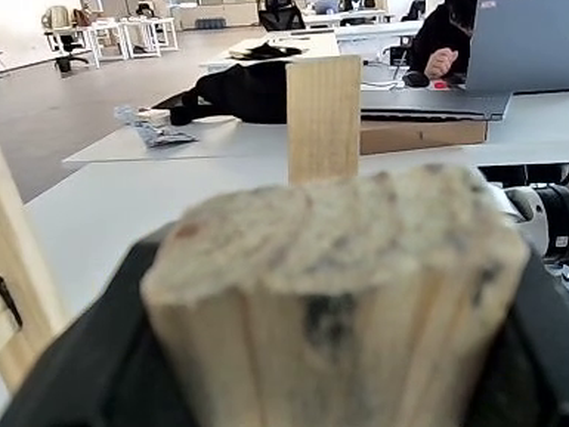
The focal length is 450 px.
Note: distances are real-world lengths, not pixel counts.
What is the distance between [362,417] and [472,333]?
0.022 meters

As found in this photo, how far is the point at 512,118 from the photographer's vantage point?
2.830 ft

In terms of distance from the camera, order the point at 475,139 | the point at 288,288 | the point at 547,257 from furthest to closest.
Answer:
the point at 475,139, the point at 547,257, the point at 288,288

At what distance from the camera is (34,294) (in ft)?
0.685

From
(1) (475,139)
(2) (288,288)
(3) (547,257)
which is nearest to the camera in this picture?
(2) (288,288)

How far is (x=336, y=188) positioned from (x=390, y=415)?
37 mm

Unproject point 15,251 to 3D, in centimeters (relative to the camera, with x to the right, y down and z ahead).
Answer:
(-11.6, 1.6, 20.0)

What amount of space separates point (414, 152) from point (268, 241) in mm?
785

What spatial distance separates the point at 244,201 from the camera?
7.7 centimetres

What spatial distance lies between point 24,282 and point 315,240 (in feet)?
0.609

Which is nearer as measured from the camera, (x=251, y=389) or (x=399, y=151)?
(x=251, y=389)

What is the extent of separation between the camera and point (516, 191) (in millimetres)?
330

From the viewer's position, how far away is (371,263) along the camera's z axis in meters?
0.061

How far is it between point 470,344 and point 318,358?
22 millimetres

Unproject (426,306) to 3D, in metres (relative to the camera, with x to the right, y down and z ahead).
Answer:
(0.019, 0.013, 0.060)

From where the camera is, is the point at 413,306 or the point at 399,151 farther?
the point at 399,151

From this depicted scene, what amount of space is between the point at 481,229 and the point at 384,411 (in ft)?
0.102

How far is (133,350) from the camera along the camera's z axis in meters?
0.059

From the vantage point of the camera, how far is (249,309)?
0.201 ft

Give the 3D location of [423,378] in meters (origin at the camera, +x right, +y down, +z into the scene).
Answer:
(0.020, 0.024, 0.066)

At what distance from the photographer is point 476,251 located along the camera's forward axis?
6.0 cm

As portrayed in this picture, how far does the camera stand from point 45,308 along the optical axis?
212 mm
